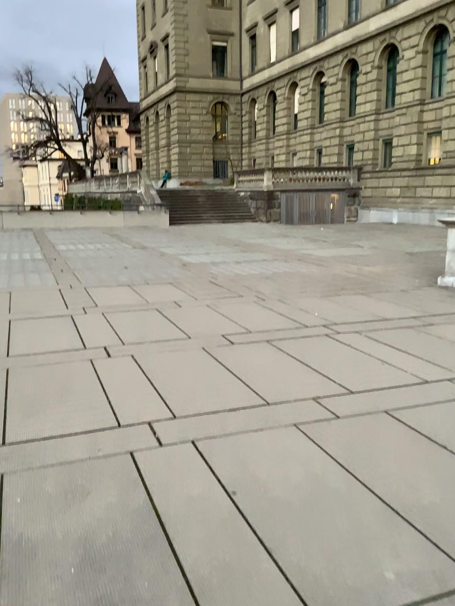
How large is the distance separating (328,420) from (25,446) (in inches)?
80.6

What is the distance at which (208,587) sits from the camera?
2280 mm

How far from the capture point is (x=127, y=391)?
4.50 meters

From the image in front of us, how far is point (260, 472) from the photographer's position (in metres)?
3.21

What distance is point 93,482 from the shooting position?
309 centimetres

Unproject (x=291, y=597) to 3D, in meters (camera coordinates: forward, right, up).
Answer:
(2.22, 0.25, -1.17)

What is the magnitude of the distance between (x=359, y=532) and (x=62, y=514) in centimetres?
146

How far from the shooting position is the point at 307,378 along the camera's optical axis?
4.93m

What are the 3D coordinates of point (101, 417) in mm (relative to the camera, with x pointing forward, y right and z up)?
(3954, -898, -818)

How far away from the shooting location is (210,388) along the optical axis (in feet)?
15.1

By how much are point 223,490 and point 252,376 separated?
6.55 feet

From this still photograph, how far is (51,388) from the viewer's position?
4.54 meters

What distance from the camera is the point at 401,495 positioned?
2.97m

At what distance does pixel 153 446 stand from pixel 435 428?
1.92m

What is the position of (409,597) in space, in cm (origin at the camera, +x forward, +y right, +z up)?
(222, 72, -117)

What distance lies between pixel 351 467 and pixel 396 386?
5.24 feet

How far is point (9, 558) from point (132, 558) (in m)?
0.55

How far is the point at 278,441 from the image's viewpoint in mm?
3622
